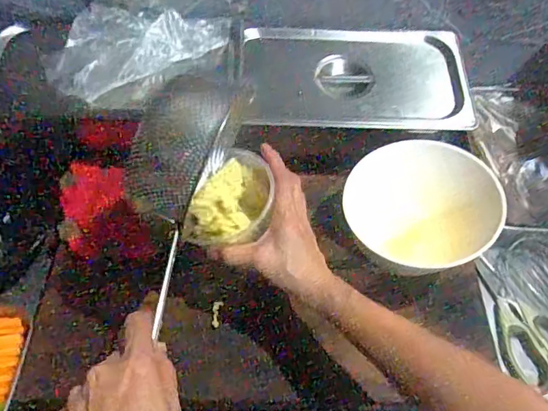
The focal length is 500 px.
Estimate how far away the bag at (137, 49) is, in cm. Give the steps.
Edges: (46, 56), (217, 65)
Real span ≈ 21.5 cm
Apparent span = √((217 - 46)² + (65 - 56)²) = 171 px
Distance from the camera = focal length · real span / apparent span = 500 · 21.5 / 171 = 62.9 cm
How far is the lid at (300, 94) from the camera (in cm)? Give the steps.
Edges: (242, 76), (468, 81)
Real span ≈ 29.6 cm
Apparent span = √((468 - 242)² + (81 - 76)²) = 226 px
Distance from the camera = focal length · real span / apparent span = 500 · 29.6 / 226 = 65.5 cm
